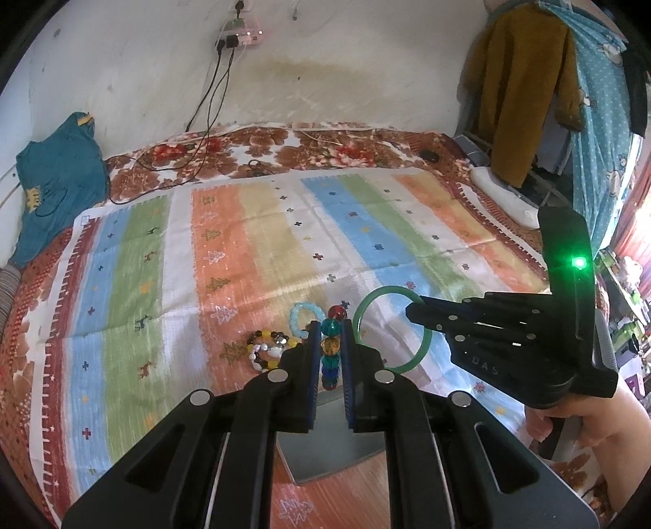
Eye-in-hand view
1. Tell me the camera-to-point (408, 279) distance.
0.477 m
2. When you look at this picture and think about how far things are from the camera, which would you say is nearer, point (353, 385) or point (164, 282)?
Point (353, 385)
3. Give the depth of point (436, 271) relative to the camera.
0.507 m
